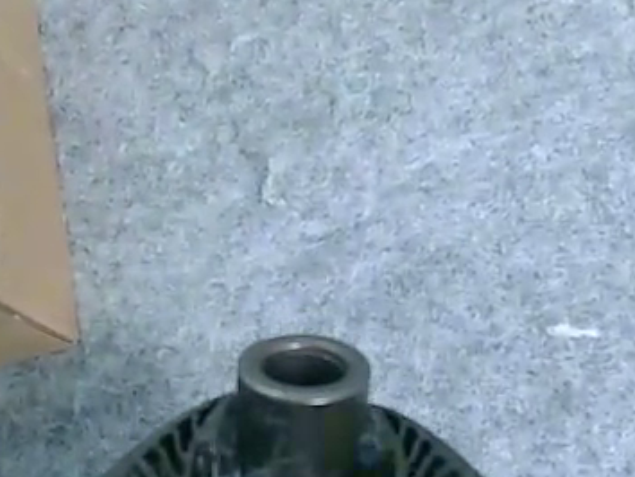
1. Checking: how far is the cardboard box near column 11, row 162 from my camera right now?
0.206m.
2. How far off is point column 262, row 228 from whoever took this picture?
0.227m.
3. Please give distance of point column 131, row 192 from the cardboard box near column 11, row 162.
0.039m.
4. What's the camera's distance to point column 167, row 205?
0.234m.
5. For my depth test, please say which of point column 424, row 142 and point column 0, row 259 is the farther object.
Point column 424, row 142.
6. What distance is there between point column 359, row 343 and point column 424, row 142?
0.060m.
